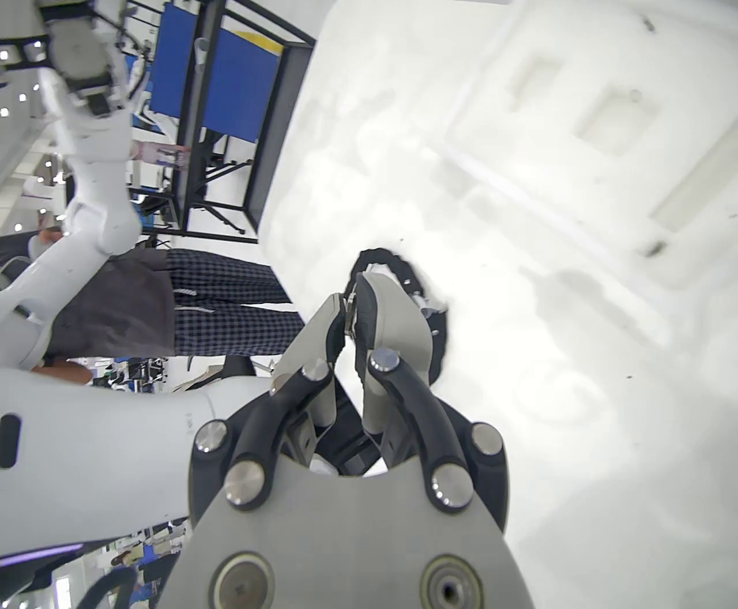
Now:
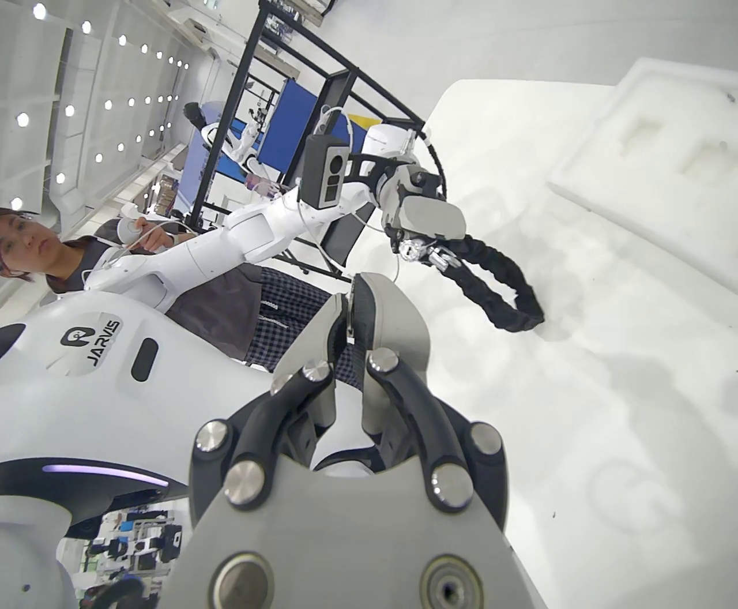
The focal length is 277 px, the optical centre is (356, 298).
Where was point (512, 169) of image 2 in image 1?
[402, 122]
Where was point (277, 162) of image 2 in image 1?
[169, 108]
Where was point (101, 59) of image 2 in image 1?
out of view
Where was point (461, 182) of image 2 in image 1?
[354, 138]
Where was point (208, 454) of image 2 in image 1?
on the gripper
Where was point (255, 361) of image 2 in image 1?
[186, 354]
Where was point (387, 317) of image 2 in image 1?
moved
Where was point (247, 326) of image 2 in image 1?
[165, 321]
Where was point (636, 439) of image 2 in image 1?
[520, 434]
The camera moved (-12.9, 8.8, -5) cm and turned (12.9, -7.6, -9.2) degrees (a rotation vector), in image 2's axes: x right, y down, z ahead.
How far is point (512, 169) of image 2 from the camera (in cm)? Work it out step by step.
Same point in image 1: (402, 122)
Lens distortion: too large to triangulate
Depth ≈ 49.5 cm
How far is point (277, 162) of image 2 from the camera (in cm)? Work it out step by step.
Same point in image 1: (169, 108)
Lens distortion: too large to triangulate
Depth ≈ 182.0 cm
